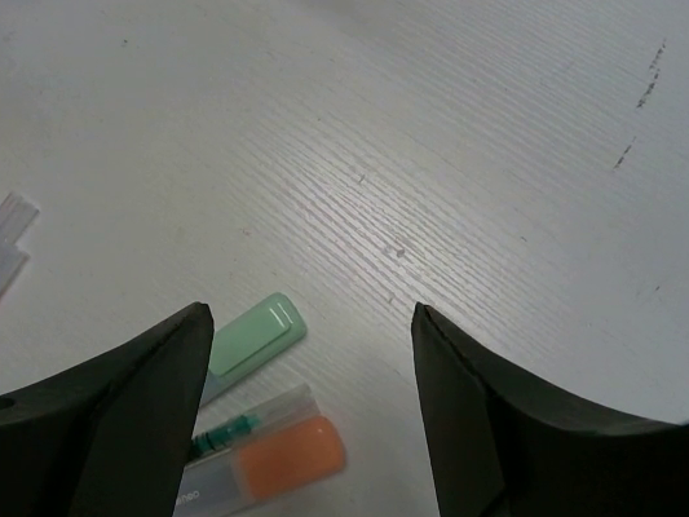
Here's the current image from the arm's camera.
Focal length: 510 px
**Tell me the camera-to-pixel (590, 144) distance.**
Approximately 24.3 cm

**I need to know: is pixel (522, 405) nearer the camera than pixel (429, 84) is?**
Yes

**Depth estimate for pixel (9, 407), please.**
Approximately 7.2 cm

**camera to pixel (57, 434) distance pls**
Approximately 6.7 cm

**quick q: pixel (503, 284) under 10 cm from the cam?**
No

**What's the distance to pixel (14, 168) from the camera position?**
Approximately 26.3 cm

